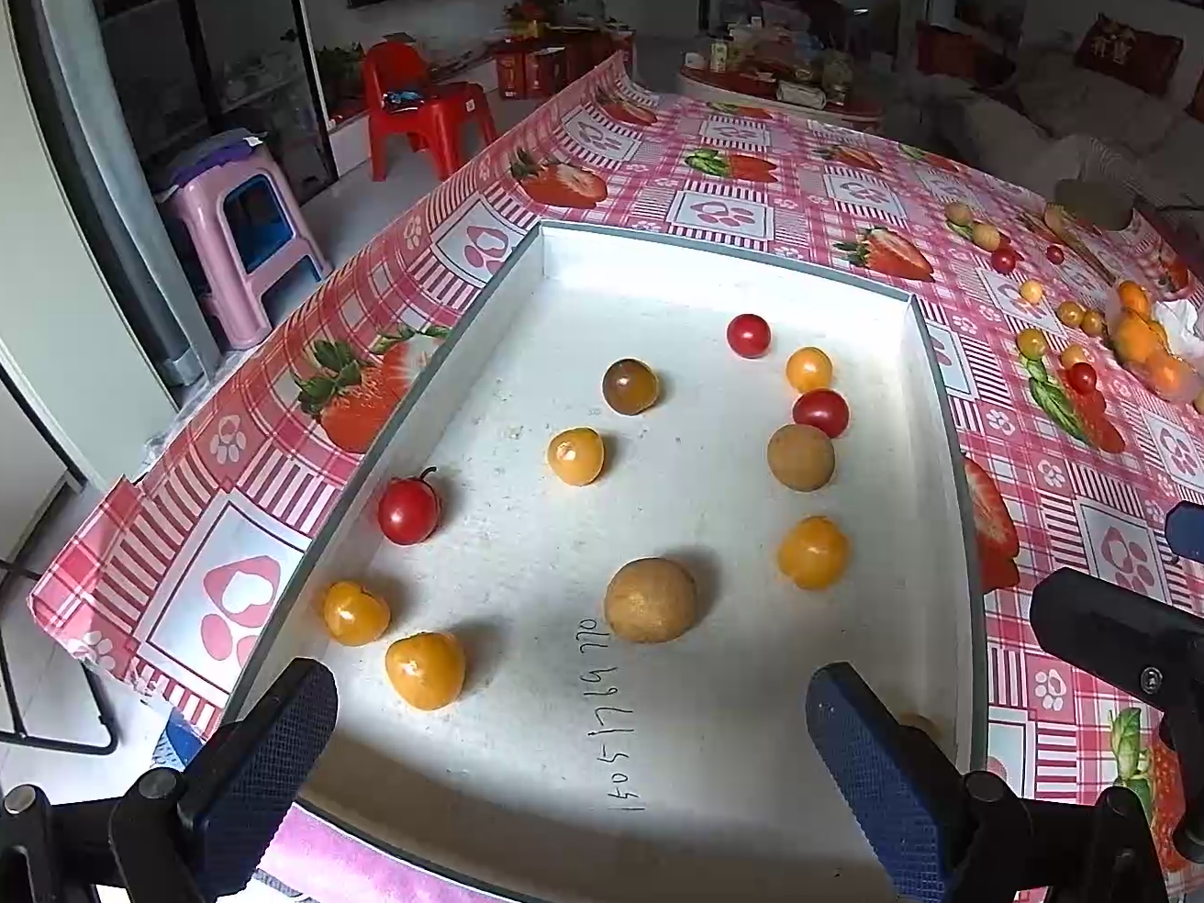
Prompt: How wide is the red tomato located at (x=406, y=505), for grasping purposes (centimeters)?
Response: 2.2

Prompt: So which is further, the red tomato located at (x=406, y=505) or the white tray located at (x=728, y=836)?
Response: red tomato

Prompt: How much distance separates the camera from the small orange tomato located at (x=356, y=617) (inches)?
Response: 6.5

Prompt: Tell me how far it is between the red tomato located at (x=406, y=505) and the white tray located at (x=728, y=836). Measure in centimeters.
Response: 14.8

